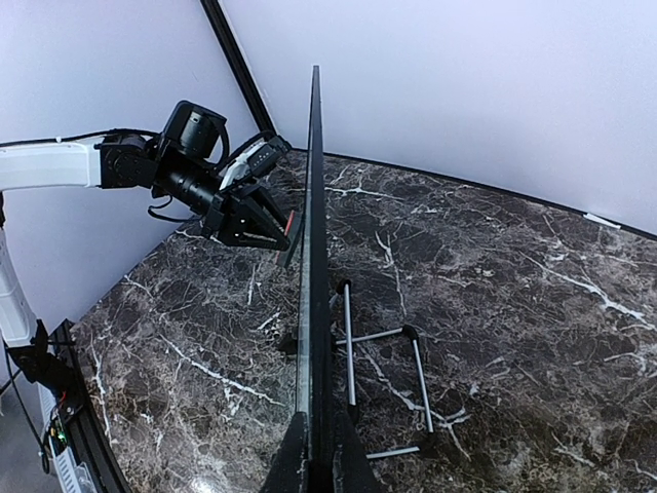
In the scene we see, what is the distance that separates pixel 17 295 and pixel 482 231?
726 millimetres

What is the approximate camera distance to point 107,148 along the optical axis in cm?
35.7

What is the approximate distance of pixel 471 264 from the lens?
1.478 ft

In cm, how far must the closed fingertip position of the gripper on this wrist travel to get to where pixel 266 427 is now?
33.1

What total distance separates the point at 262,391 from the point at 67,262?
0.582 metres

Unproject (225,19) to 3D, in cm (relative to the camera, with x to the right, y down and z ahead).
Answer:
(-23.4, -56.9, 72.9)

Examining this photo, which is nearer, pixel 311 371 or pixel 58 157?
pixel 311 371

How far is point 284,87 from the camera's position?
785 millimetres

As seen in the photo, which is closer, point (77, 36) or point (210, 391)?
point (210, 391)

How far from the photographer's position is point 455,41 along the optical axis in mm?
439

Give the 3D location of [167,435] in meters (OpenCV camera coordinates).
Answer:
(-0.205, 0.256, 0.399)

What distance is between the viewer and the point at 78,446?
0.414 metres

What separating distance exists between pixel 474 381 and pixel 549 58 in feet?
1.392

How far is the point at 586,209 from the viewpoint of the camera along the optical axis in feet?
1.478

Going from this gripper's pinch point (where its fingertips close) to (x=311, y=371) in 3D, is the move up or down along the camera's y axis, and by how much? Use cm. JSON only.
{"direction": "up", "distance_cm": 1.9}

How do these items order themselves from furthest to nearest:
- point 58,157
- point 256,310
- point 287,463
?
point 256,310
point 58,157
point 287,463

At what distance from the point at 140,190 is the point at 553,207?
33.25 inches

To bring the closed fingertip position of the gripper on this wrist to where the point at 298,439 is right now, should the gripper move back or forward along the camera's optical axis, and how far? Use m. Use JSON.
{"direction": "back", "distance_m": 0.018}

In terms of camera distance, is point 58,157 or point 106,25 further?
point 106,25

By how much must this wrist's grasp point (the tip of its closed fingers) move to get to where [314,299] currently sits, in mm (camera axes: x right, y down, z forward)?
(-2, -36, 13)

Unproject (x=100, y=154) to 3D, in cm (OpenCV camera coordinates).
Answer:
(-26.3, -11.1, 35.6)

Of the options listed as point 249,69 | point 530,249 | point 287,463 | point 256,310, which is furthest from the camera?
point 249,69

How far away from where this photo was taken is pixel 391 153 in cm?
70.0

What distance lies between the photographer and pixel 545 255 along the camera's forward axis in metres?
0.414

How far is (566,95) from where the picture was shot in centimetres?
37.2

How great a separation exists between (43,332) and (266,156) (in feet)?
1.659

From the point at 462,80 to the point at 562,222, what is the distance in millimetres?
267
